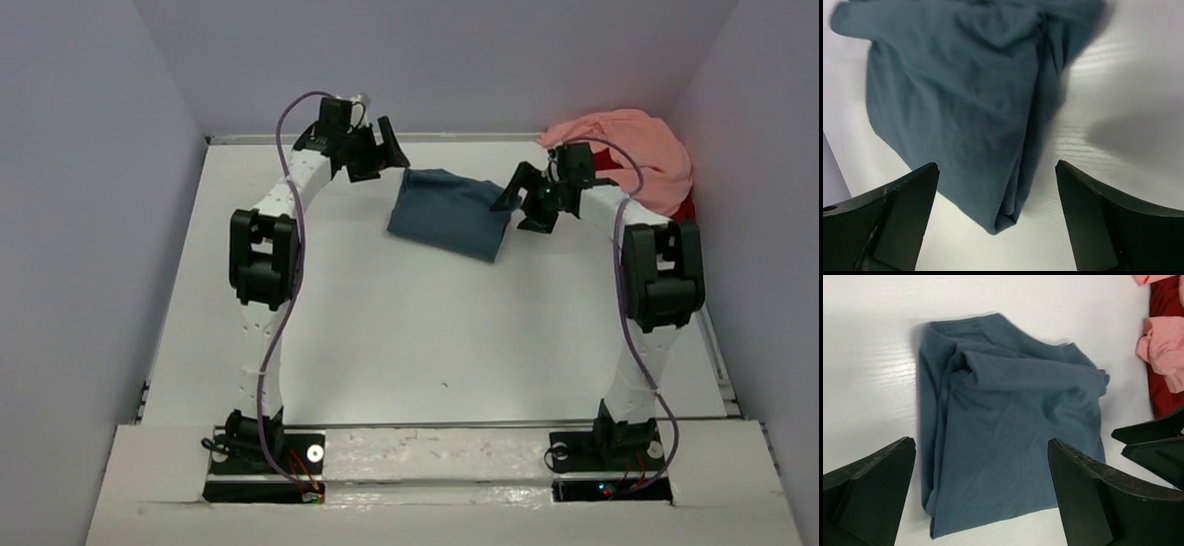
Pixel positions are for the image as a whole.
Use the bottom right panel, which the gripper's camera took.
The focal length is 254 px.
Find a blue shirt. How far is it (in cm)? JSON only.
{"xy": [1009, 448], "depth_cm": 25.4}
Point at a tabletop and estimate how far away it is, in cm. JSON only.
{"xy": [848, 331], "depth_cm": 19.3}
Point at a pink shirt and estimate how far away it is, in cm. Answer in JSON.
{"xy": [1165, 344], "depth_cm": 46.6}
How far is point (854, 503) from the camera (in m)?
0.083
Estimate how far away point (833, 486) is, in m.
0.076
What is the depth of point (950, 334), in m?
0.234
